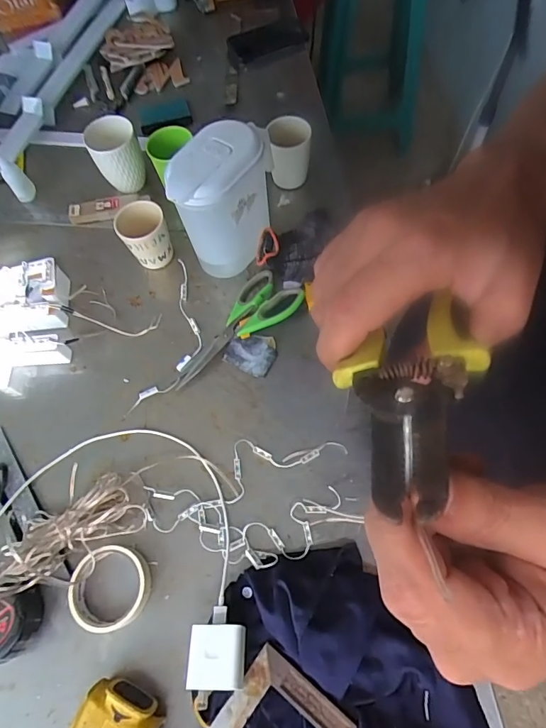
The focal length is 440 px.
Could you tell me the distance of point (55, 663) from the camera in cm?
51.2

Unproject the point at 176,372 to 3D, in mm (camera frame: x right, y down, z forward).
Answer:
(-139, 13, 629)

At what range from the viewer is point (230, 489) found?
1.839 feet

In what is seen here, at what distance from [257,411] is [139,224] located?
33.2 centimetres

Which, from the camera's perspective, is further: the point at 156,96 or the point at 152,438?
the point at 156,96

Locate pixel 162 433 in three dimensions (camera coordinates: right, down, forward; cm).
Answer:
(-15.0, 9.5, 59.8)

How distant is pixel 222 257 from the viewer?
0.641 meters

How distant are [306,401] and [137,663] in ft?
1.210

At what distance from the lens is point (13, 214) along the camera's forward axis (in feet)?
2.614

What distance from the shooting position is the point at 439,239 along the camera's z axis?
183mm

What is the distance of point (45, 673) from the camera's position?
508 mm

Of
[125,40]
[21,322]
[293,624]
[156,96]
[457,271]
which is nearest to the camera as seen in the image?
[457,271]

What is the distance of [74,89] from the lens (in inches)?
35.92

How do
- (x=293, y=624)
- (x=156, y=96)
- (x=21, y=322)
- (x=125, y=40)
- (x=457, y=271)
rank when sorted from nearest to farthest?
(x=457, y=271) → (x=293, y=624) → (x=21, y=322) → (x=156, y=96) → (x=125, y=40)

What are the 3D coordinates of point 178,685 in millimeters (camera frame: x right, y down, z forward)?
(-105, 358, 489)

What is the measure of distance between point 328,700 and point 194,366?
42.1 centimetres

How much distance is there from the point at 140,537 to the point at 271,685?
0.219 meters

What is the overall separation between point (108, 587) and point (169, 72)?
0.958m

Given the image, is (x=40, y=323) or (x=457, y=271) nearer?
(x=457, y=271)

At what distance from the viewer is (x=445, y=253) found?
184 millimetres

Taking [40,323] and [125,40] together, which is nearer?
[40,323]

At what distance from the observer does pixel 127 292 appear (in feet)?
2.300

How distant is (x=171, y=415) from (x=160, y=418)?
0.049 ft
